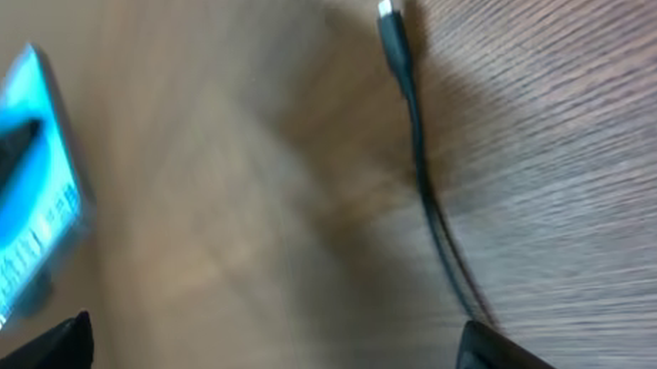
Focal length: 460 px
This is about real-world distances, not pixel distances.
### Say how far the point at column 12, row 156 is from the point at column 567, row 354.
Straight line: 23.4 centimeters.

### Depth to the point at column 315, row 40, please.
The point at column 315, row 40 sits about 25.3 centimeters away.

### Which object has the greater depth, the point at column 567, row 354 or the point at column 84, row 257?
I think the point at column 84, row 257.

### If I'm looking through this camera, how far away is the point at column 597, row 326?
Around 16.1 centimeters.

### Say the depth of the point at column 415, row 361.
22.6 centimeters from the camera.

